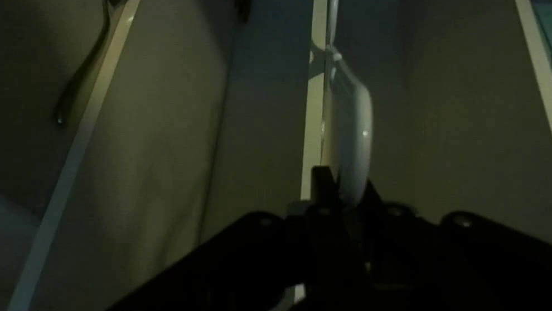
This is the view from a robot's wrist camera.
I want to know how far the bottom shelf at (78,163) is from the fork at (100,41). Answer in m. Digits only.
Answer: 0.109
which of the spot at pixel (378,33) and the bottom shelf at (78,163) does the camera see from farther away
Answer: spot at pixel (378,33)
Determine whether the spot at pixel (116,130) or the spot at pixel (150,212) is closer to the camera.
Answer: spot at pixel (116,130)
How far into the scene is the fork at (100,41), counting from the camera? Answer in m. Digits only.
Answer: 0.345
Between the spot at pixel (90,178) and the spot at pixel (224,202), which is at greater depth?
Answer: spot at pixel (224,202)
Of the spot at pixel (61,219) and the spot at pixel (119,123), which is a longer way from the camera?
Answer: spot at pixel (119,123)
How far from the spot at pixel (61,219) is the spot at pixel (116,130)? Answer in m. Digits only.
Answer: 0.102
